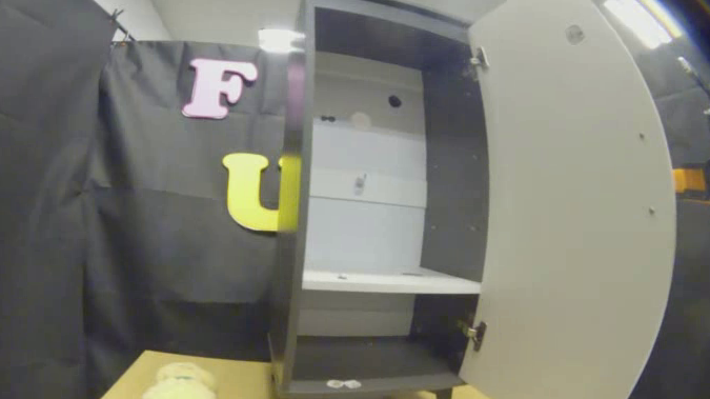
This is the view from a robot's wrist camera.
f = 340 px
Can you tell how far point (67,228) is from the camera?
82.1 cm

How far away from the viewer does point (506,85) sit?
63.5 cm

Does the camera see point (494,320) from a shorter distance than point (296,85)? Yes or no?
yes

